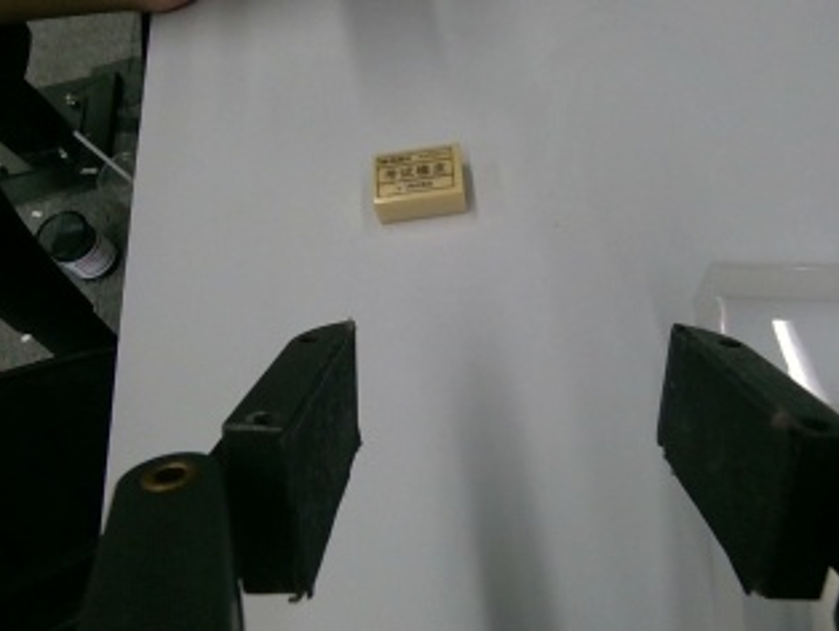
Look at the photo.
Q: I'm about to grab the small eraser. How wide is it?
A: ~31mm
Q: What depth does the camera see the small eraser at?
A: ~205mm
